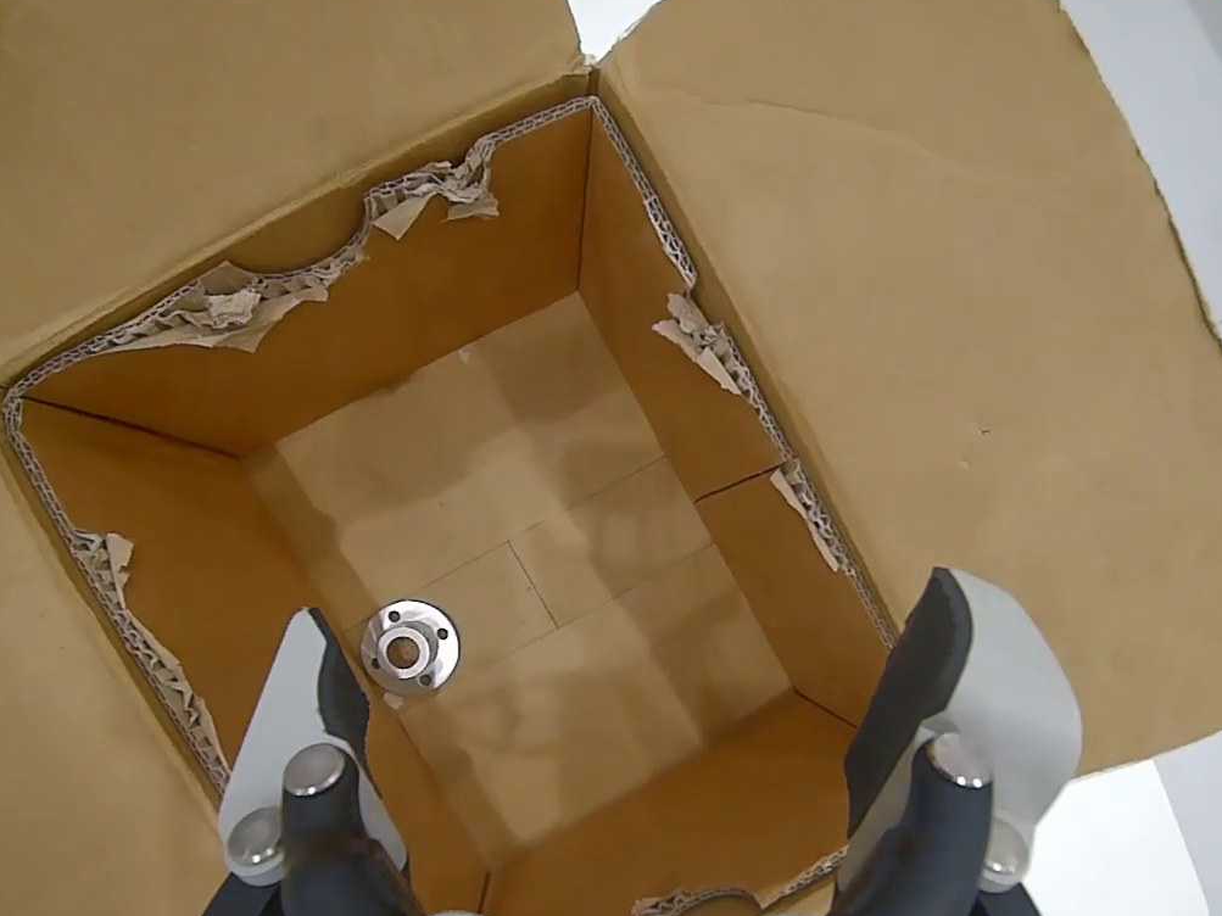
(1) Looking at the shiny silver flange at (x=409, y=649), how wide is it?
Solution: I'd say 5.6 cm.
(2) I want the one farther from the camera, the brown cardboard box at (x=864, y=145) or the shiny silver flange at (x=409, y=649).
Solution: That would be the shiny silver flange.
